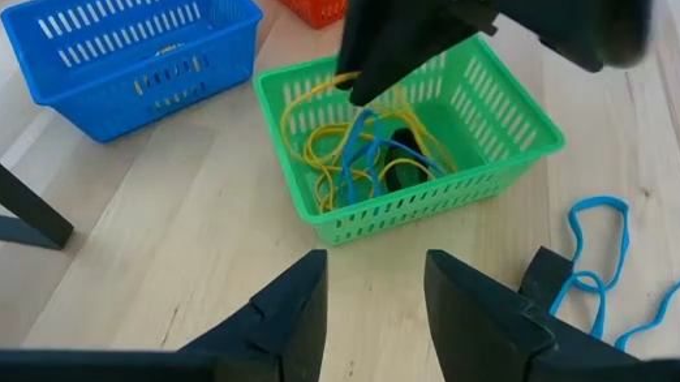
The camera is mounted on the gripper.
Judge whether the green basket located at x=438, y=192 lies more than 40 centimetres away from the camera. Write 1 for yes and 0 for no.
0
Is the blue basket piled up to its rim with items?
No, the blue basket is mostly empty.
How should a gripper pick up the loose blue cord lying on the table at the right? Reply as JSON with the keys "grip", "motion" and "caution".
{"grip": "pinch the cord gently", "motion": "lift slowly straight up", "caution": "avoid snagging the dark object beside it"}
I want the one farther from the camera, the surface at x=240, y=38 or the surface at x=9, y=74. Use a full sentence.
Between the surface at x=240, y=38 and the surface at x=9, y=74, the greater distance from the camera belongs to the surface at x=9, y=74.
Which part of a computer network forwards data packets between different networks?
A router
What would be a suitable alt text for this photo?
Black grippers work around plastic baskets and colourful cords on a pale wooden surface.
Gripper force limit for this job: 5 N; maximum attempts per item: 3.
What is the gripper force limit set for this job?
5 N
